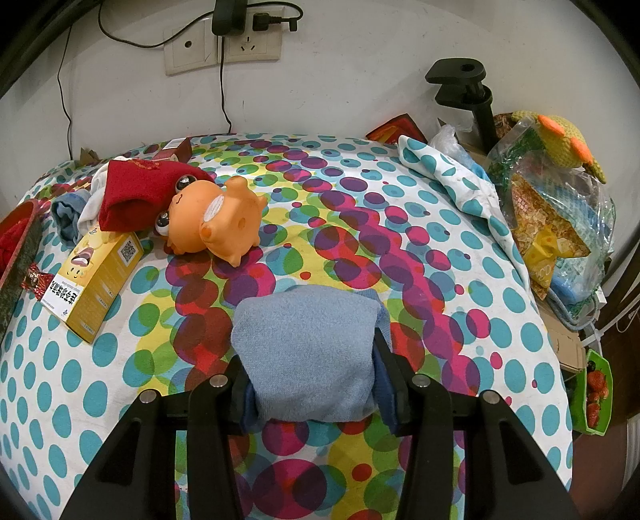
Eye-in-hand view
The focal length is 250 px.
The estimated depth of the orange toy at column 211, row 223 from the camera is 12 cm.
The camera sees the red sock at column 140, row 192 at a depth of 12 cm.
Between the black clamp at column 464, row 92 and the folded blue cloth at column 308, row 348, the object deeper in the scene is the black clamp.
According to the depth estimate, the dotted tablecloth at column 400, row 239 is 19 cm from the camera.
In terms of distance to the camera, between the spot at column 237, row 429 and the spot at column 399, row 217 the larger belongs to the spot at column 399, row 217.
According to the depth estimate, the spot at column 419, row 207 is 22 cm from the camera.
